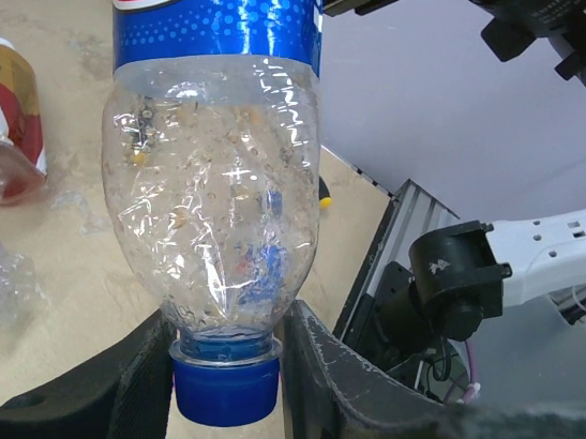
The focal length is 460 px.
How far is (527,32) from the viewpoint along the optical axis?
0.256 metres

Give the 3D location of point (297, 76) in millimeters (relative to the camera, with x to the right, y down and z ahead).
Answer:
(1, -33, 109)

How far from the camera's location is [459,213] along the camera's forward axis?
2.387 feet

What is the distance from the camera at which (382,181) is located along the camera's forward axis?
2.440ft

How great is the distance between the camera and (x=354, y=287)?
0.532m

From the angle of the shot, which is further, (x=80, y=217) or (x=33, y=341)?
(x=80, y=217)

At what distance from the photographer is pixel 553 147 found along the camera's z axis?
2.047 feet

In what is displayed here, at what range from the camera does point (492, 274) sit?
0.379 metres

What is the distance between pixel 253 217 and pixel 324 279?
41.9 centimetres

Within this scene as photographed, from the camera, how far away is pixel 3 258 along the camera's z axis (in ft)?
0.955

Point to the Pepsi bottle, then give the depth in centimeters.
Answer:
(211, 187), 10.1 centimeters

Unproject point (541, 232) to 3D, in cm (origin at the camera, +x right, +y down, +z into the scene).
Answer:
(20.1, 1.1, 38.7)

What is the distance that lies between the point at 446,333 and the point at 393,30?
403 mm

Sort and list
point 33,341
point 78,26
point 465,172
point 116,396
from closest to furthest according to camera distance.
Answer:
point 116,396
point 33,341
point 78,26
point 465,172

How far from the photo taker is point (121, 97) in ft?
0.338

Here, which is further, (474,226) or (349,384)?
(474,226)

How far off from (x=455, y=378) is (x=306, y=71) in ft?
1.542

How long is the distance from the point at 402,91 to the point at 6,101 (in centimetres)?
49.1
